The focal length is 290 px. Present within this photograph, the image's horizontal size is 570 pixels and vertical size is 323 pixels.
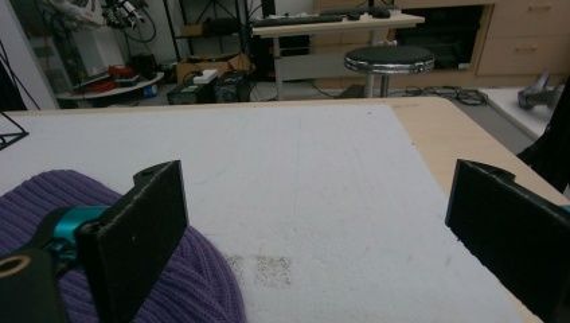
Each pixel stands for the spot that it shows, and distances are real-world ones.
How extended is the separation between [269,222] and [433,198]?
0.434ft

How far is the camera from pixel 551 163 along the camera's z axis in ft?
2.998

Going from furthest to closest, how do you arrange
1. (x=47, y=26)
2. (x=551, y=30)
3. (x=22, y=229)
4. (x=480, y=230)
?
(x=47, y=26) > (x=551, y=30) > (x=22, y=229) > (x=480, y=230)

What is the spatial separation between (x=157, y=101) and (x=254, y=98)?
91.0 cm

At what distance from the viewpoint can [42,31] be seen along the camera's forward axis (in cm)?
238.9

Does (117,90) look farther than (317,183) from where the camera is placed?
Yes

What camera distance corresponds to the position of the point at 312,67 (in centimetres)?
184.7

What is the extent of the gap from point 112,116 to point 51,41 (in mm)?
2804

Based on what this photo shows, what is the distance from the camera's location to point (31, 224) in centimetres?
21.5

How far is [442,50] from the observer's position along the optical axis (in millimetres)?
2352

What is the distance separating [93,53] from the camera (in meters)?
2.655

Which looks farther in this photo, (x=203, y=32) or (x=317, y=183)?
(x=203, y=32)

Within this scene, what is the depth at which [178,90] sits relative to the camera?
5.283ft

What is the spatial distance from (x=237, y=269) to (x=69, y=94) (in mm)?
3105

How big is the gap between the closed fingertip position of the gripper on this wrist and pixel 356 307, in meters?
0.089

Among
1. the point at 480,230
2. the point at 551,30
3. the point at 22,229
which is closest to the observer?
the point at 480,230

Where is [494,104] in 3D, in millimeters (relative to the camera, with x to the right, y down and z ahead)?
(1453, -397, 2010)

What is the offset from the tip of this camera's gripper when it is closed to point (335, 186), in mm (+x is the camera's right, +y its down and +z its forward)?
(35, 14, 144)

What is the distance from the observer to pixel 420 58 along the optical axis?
3.240 ft

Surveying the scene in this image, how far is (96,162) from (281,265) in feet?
0.861

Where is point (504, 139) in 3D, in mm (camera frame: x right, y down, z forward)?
(1236, -125, 1627)

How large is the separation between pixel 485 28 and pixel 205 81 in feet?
6.880

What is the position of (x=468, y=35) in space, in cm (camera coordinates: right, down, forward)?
(143.9, -98.6, 226.8)

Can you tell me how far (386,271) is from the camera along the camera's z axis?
177 mm

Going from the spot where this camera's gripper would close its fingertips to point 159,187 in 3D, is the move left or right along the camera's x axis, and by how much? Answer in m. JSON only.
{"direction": "left", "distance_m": 0.044}

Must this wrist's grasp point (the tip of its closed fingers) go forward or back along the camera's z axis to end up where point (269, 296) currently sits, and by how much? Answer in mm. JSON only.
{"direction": "forward", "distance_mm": 55}

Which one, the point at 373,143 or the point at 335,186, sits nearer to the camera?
the point at 335,186
